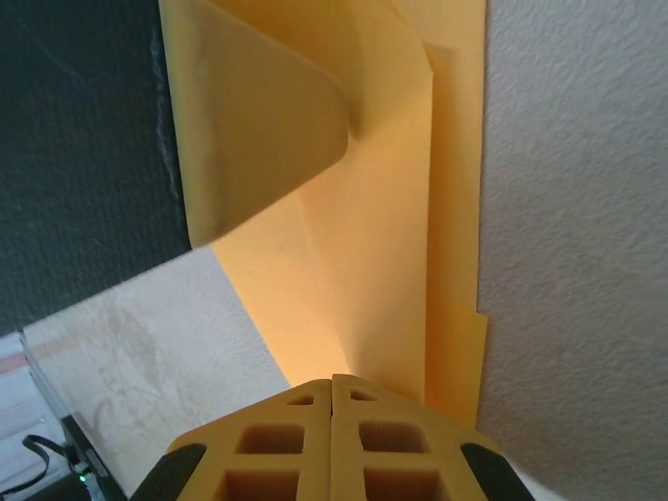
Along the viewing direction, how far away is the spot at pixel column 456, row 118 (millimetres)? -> 74 millimetres
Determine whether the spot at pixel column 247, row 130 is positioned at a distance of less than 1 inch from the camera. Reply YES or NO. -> NO
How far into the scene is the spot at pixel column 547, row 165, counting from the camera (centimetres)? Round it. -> 7 centimetres
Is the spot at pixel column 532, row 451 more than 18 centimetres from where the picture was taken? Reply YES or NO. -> NO
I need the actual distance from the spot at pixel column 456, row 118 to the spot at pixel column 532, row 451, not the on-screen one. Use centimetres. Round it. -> 7 centimetres
